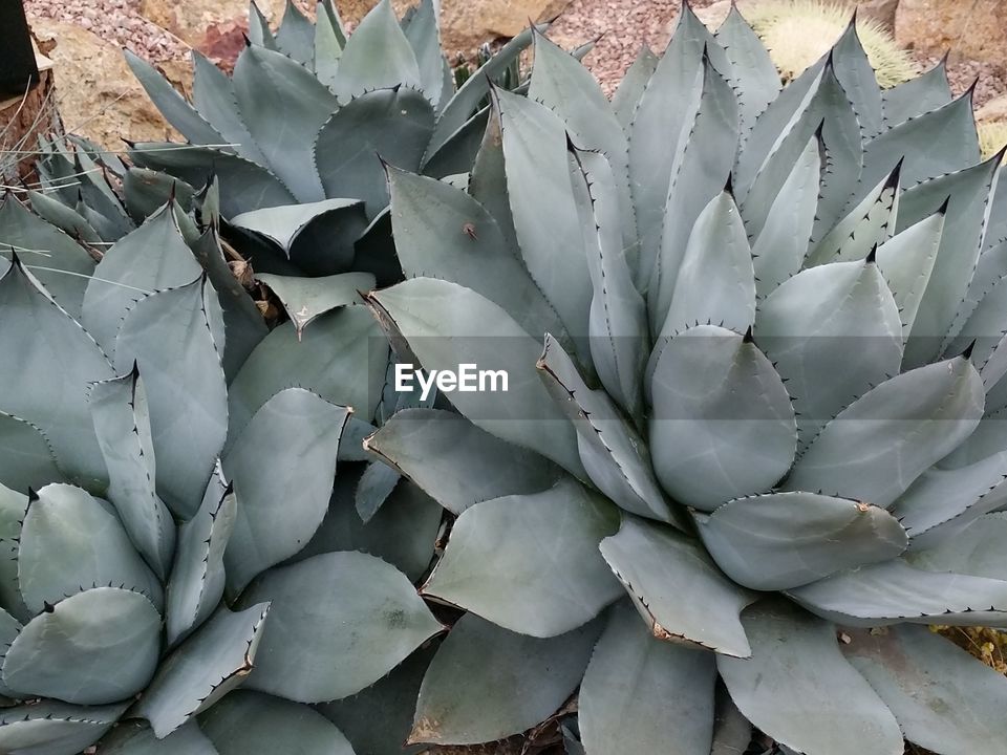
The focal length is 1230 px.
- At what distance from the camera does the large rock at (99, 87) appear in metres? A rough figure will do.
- about 1.7m
